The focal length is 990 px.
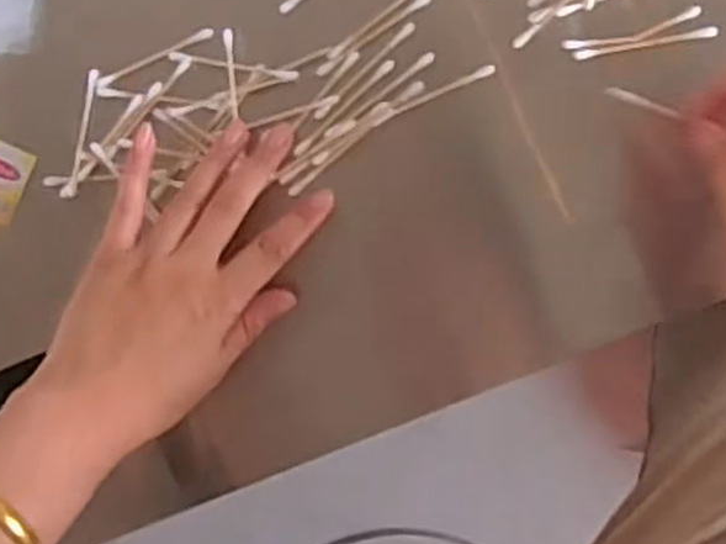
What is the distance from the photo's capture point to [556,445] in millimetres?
1001

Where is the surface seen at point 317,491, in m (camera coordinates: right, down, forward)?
(-0.046, 0.214, 0.994)

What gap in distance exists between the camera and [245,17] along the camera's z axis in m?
0.527

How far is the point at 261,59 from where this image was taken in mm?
532

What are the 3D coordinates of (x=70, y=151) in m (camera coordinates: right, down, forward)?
(-0.163, -0.067, 0.539)

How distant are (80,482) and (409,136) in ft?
1.712

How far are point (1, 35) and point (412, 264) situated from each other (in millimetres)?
470

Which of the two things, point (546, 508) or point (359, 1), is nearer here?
point (359, 1)

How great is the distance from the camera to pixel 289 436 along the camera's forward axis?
869 millimetres

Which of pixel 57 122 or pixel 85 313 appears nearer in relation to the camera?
pixel 85 313

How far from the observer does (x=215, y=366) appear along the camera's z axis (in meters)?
0.492

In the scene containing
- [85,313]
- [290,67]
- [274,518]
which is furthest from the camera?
[274,518]

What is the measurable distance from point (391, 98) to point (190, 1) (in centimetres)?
12.3

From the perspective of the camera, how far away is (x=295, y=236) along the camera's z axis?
503mm

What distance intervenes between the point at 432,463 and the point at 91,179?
0.567 m

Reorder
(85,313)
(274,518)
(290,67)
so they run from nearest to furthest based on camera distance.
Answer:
(85,313)
(290,67)
(274,518)

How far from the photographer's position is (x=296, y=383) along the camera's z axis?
2.881 ft

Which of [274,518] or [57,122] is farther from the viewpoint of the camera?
[274,518]

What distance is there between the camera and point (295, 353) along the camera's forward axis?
0.878 metres

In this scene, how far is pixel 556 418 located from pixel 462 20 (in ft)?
1.882

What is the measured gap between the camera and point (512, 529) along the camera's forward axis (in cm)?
99.7

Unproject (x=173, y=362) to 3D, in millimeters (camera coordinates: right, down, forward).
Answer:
(-92, 43, 476)

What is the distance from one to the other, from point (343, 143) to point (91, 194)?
0.142 meters
